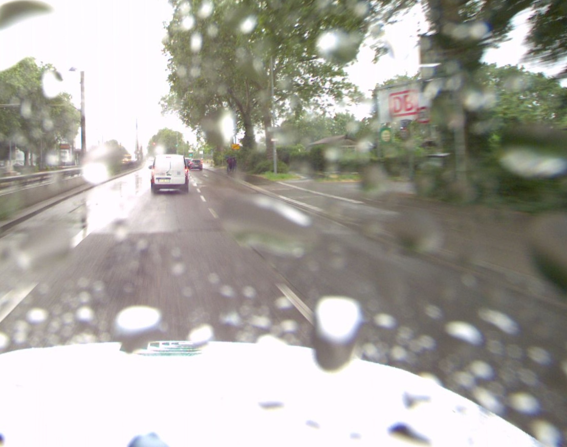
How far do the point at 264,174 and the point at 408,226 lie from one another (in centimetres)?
2715

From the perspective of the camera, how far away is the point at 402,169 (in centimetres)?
3179

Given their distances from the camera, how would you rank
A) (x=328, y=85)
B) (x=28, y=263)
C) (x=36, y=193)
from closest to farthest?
(x=28, y=263), (x=36, y=193), (x=328, y=85)

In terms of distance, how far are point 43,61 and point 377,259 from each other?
236 ft

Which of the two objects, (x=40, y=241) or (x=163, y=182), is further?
(x=163, y=182)

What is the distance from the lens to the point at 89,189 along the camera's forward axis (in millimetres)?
22998

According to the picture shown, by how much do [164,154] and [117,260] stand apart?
586 inches

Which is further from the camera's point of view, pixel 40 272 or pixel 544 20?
pixel 544 20

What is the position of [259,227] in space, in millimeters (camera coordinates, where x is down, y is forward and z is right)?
(90, 11404, -635)

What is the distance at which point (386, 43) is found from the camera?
2767cm

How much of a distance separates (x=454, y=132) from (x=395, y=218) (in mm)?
6141

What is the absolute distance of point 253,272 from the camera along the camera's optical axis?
268 inches

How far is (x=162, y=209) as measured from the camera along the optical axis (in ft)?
70.2

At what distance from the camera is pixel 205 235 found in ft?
32.5

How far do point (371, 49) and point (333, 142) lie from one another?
21.1 m

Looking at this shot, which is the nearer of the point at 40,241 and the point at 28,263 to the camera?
the point at 28,263

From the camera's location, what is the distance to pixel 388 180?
1189 inches

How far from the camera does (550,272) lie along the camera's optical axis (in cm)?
737

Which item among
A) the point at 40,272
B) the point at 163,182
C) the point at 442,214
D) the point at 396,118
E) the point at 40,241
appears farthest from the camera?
the point at 396,118

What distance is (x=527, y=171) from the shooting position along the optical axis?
14.8 m

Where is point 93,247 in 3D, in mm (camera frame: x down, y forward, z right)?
(456, 8058, -3231)

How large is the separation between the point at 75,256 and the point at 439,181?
13030 mm

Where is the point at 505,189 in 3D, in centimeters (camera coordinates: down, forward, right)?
(-98, 1470, 539)
